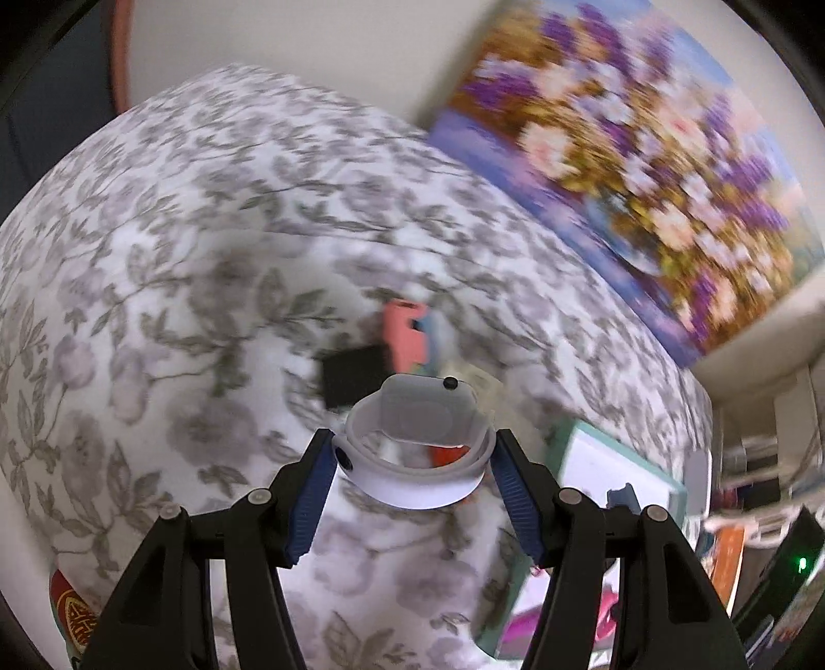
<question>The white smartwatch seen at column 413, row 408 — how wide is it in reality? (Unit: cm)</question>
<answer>6 cm.</answer>
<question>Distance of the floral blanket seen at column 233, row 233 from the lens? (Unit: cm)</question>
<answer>24 cm.</answer>
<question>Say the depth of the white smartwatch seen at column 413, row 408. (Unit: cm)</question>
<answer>12 cm.</answer>
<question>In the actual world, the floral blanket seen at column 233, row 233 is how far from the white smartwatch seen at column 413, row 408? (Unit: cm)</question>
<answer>24 cm.</answer>
